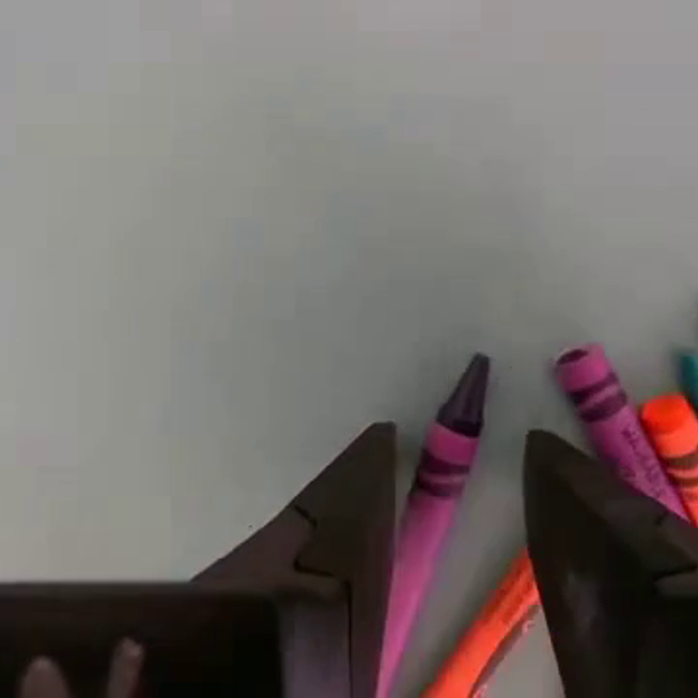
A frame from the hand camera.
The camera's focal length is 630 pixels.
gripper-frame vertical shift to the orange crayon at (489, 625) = down: 1.2 inches
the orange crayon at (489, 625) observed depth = 4.4 inches
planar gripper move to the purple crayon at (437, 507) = left: 0.2 inches, then down: 0.3 inches
